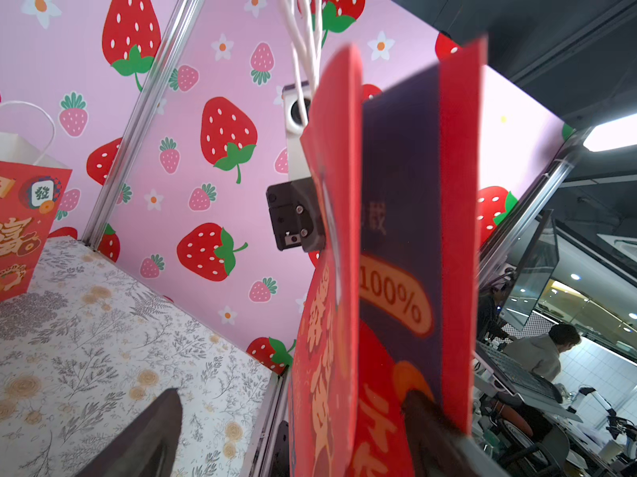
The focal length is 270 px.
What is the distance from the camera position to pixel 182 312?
72.4 centimetres

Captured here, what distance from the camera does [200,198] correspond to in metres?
0.755

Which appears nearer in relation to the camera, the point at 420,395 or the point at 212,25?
the point at 420,395

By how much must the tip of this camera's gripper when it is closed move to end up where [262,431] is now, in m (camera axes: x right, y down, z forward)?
(-0.115, 0.334, 0.460)

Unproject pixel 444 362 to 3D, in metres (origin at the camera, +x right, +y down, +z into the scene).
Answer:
(0.035, 0.032, 0.075)

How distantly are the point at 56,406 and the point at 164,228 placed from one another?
1.589ft

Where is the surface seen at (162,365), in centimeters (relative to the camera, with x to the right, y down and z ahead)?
(-33.5, 25.5, 54.3)

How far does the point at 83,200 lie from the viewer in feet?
2.297

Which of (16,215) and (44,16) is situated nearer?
(16,215)

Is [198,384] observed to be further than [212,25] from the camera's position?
No

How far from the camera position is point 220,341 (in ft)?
2.336

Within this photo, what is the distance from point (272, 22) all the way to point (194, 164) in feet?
1.310

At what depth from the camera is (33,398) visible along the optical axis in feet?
1.201

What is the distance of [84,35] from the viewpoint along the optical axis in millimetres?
524

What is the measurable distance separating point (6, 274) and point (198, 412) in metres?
0.421

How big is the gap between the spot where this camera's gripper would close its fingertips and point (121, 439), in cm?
5.4

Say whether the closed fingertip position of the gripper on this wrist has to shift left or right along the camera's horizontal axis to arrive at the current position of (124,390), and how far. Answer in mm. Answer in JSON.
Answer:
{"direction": "left", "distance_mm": 347}

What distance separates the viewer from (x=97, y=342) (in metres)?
0.502

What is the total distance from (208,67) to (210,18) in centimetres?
11.2

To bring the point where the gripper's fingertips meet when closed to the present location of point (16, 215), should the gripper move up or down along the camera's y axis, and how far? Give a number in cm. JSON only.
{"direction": "up", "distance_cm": 9.0}

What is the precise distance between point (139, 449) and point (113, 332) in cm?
64.8

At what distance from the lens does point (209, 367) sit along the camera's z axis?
611 millimetres

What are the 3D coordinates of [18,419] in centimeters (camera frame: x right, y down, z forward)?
(-42.0, 23.7, 33.6)

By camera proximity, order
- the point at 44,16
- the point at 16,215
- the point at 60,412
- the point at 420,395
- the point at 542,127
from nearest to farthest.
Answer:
the point at 420,395 < the point at 60,412 < the point at 16,215 < the point at 44,16 < the point at 542,127

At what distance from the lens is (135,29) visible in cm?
61.1

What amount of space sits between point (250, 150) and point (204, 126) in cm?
14.4

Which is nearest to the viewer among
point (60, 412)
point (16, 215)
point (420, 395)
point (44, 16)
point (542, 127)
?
point (420, 395)
